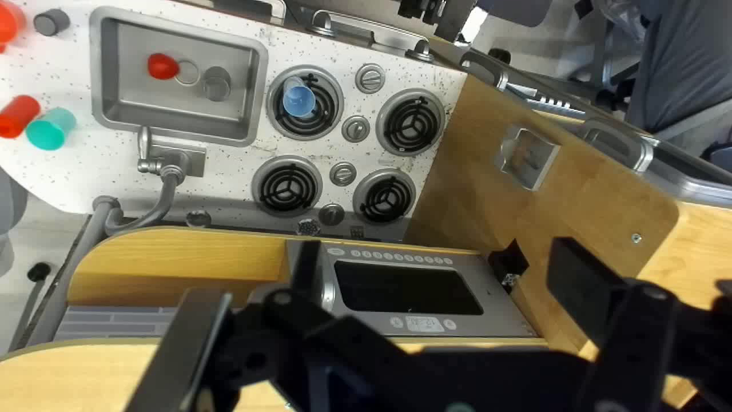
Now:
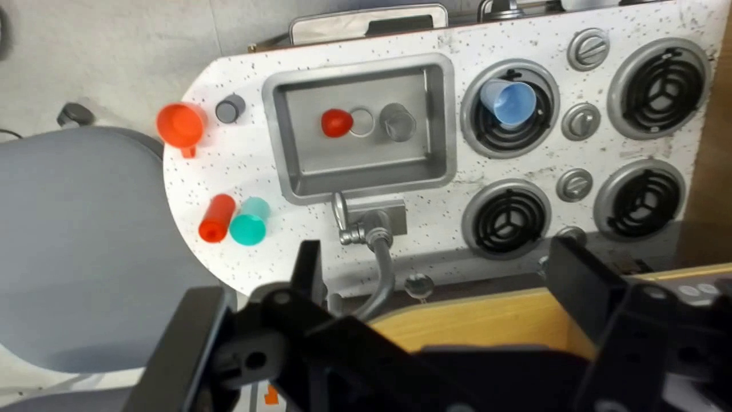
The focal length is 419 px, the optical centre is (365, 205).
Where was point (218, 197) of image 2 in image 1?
[23, 97]
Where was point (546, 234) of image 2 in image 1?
[315, 205]
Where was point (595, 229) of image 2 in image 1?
[351, 209]
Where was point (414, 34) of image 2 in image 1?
[241, 19]
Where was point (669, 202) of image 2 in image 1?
[402, 203]
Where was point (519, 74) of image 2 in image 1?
[316, 80]
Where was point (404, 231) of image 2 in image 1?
[200, 174]
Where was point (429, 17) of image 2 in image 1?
[269, 6]
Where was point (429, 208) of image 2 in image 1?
[227, 161]
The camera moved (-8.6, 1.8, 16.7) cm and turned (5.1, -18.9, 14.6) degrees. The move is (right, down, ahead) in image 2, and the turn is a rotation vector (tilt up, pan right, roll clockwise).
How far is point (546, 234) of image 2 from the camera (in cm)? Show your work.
Same point in image 1: (315, 205)
Lens distortion: small
With the camera's turn undone = (315, 205) rotated by (-5.1, 18.9, -14.6) degrees = (460, 238)
Parallax in x = 460 - 546 = -86 px
Pixels from centre = 460 - 365 = 95 px
Depth = (focal length · move right - pixels from centre · move ahead) / parallax = (419 · (-8.6) - 95 · 16.7) / (-86) = (-3603.4 - 1586.5) / (-86) = -5189.9 / (-86) = 60.3 cm
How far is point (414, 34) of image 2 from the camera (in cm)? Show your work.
Same point in image 1: (241, 19)
Lens distortion: small
With the camera's turn undone = (241, 19) rotated by (-5.1, 18.9, -14.6) degrees = (349, 88)
Parallax in x = 349 - 414 = -65 px
Pixels from centre = 349 - 365 = -16 px
Depth = (focal length · move right - pixels from centre · move ahead) / parallax = (419 · (-8.6) - (-16) · 16.7) / (-65) = (-3603.4 - (-267.2)) / (-65) = -3336.2 / (-65) = 51.3 cm
